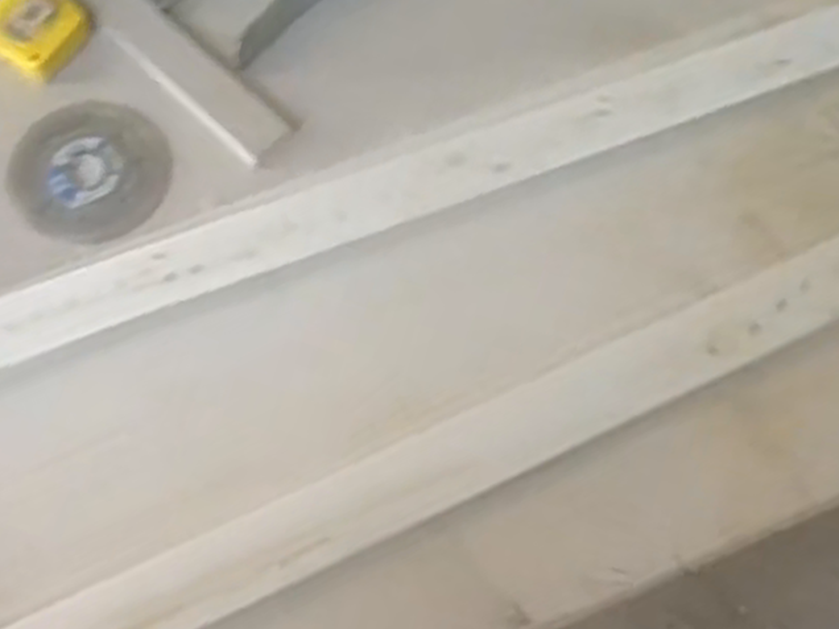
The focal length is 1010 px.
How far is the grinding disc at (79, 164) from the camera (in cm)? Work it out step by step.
Endpoints: (5, 174), (171, 174)
Actual size ≈ 10.0 cm
Size in the image = 171 − 5 = 166 px
Depth = focal length × actual size / size in the image = 1010 × 10.0 / 166 = 60.8 cm
